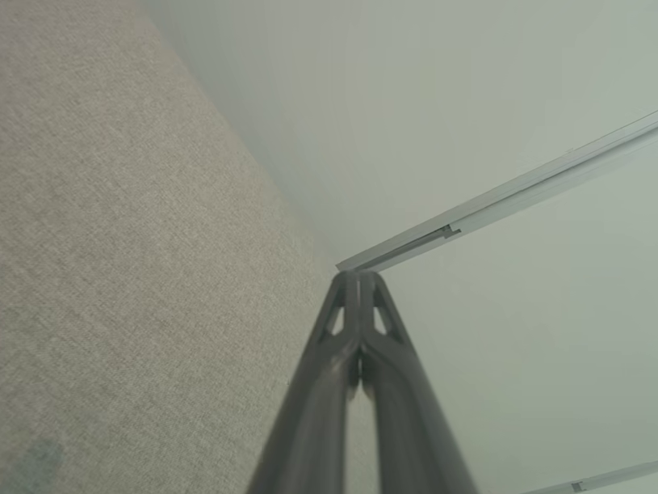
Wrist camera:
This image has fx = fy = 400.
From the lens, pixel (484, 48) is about 61 cm away.
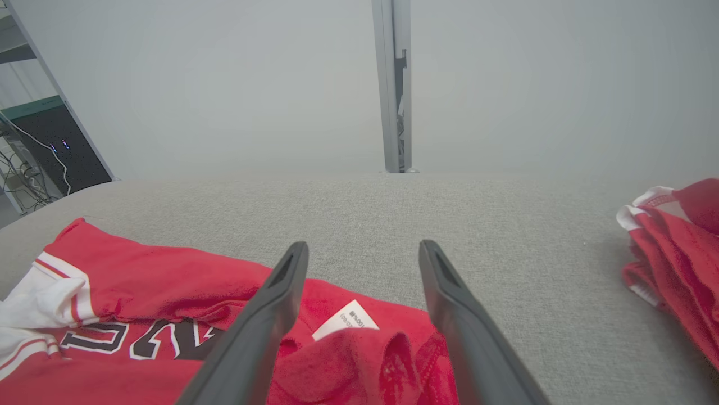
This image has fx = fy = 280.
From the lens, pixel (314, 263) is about 25 cm away.
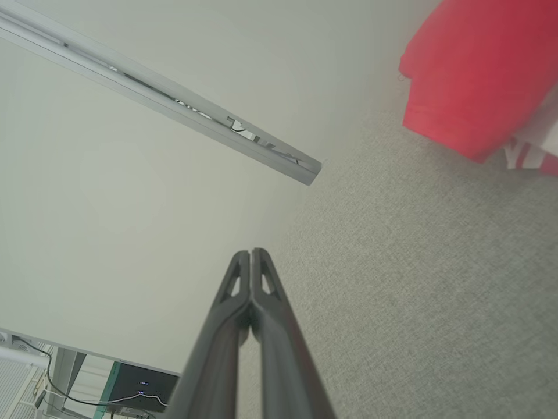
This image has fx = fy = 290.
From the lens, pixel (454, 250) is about 19 cm away.
